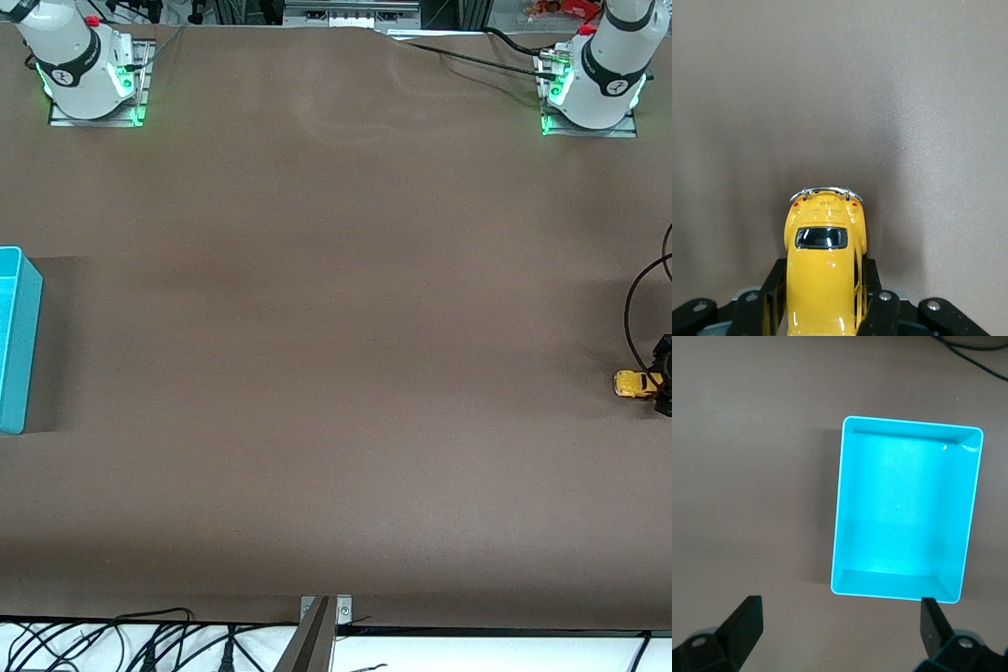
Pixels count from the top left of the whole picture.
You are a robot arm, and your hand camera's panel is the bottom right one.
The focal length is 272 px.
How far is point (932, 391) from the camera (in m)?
0.546
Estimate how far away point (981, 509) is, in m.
0.577
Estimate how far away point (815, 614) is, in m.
0.610
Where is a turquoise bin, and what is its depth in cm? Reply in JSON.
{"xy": [966, 512], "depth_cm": 47.1}
